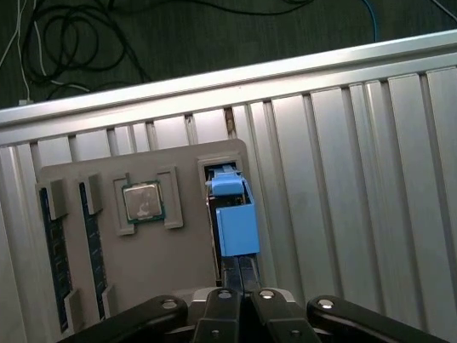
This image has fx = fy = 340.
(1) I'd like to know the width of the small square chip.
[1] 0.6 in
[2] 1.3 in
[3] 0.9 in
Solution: [2] 1.3 in
